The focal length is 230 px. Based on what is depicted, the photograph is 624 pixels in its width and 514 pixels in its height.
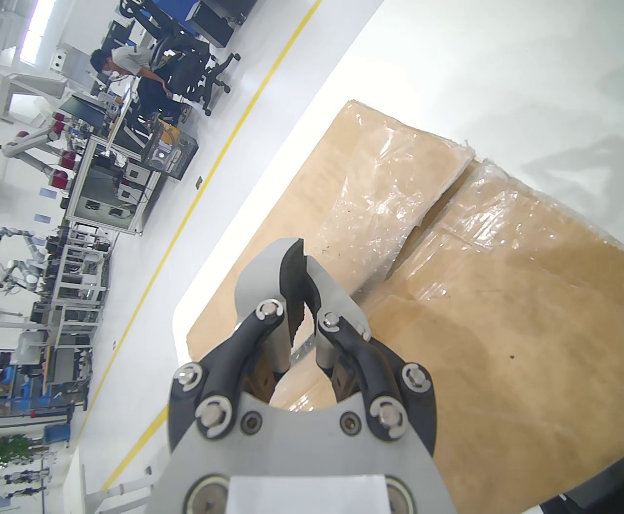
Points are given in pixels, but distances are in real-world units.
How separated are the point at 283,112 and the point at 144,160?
173.1 cm

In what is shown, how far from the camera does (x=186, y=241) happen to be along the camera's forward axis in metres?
2.206

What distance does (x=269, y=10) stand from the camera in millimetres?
2185

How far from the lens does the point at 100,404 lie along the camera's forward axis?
3.032 m

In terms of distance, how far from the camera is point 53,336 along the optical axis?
12.094 ft

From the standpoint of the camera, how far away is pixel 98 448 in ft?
9.222

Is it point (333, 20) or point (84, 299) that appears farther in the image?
point (84, 299)

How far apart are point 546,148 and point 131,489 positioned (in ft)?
7.272

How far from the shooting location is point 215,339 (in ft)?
0.817

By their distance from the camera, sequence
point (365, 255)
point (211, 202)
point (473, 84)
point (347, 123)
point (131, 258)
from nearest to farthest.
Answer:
point (365, 255) < point (347, 123) < point (473, 84) < point (211, 202) < point (131, 258)

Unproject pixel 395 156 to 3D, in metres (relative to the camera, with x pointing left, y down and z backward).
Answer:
(-0.059, -0.066, -0.149)

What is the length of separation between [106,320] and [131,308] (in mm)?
1248

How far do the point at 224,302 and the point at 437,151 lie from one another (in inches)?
9.10

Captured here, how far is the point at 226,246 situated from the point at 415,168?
51.2 centimetres

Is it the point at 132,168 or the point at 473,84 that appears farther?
the point at 132,168

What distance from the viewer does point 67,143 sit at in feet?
9.217

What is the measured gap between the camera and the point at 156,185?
318.1 cm

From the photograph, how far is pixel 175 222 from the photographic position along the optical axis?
98.29 inches

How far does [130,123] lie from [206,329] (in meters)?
3.177

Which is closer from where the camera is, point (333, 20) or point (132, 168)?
point (333, 20)

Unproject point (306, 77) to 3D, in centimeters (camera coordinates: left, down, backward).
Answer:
(-1.5, -124.3, -154.8)

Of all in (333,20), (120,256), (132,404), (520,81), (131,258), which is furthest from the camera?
(120,256)

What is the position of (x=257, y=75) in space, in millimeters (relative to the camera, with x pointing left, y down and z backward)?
(419, -1632, -2010)
